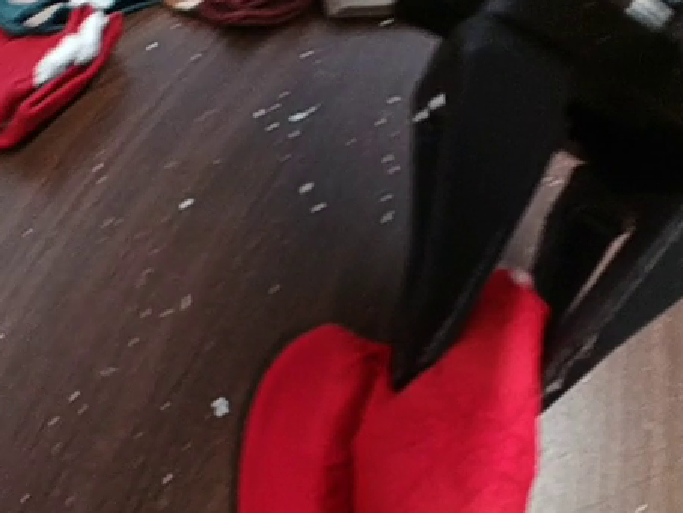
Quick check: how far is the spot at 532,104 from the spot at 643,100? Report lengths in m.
0.021 m
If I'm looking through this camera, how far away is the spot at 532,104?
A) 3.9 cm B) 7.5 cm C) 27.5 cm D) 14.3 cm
B)
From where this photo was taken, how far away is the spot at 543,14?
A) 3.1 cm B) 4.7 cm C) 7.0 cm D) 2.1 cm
C)
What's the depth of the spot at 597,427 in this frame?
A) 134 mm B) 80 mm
A)
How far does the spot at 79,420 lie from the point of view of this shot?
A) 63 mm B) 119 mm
B)
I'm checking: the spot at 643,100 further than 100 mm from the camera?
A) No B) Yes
A)
